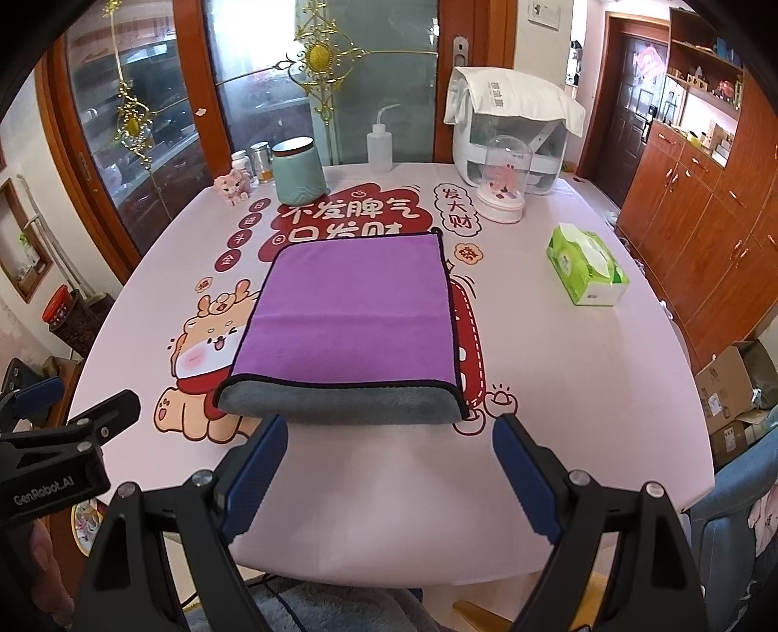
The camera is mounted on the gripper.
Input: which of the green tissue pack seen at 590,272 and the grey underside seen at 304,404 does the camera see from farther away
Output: the green tissue pack
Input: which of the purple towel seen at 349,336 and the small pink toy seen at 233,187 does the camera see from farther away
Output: the small pink toy
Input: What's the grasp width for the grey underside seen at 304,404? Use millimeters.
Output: 39 millimeters
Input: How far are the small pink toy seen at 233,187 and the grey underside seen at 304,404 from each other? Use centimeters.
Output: 60.5 centimeters
